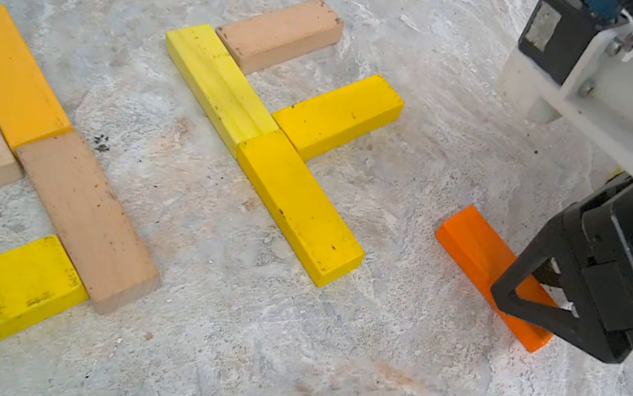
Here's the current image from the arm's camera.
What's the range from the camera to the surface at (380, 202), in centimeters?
Roughly 28.8 centimeters.
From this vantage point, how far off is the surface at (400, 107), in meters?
0.323 meters from the camera.
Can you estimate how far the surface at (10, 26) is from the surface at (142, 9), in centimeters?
~7.8 centimeters
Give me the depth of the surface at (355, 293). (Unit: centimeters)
Approximately 25.0 centimeters.
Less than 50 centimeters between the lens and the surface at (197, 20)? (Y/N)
Y
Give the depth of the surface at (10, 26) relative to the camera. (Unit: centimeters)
Around 29.1 centimeters.
